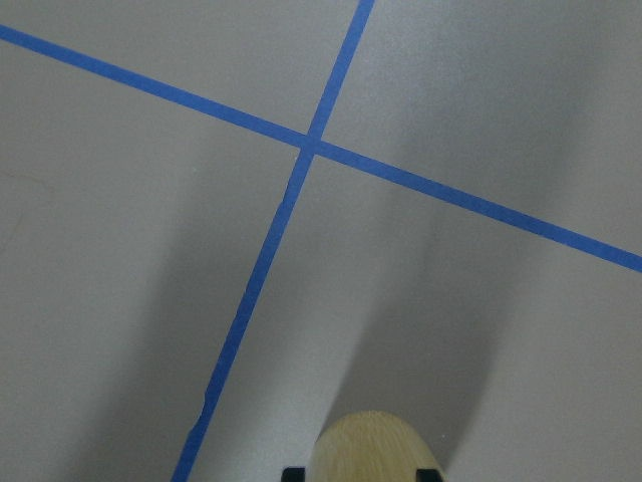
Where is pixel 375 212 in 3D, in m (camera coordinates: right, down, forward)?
(0.036, -0.018, 0.312)

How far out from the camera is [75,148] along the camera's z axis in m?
0.322

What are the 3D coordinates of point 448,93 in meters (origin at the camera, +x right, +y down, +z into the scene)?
(0.086, -0.099, 0.316)

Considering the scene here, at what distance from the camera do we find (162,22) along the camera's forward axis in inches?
12.82

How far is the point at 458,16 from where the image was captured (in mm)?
319

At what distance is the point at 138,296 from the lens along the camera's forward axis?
31.3cm

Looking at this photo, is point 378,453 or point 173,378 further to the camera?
point 173,378

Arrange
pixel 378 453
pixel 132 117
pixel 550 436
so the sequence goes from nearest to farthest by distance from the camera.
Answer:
pixel 378 453 < pixel 550 436 < pixel 132 117

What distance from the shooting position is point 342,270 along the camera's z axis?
310mm

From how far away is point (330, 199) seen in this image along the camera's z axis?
0.313 meters

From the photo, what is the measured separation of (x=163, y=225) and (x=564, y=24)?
0.307 meters

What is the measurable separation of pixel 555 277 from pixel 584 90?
128 millimetres

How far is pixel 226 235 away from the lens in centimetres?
31.4

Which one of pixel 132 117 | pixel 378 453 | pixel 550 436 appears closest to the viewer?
pixel 378 453

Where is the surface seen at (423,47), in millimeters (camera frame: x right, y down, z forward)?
(70, -132, 318)

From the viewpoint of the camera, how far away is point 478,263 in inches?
12.09

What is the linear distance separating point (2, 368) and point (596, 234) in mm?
408

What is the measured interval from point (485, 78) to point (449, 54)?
0.095 ft

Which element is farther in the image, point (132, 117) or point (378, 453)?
point (132, 117)

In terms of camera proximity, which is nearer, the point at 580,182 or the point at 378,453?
the point at 378,453

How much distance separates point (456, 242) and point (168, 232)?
7.66 inches

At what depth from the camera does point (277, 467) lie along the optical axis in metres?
0.302

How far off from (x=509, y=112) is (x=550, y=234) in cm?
8.6
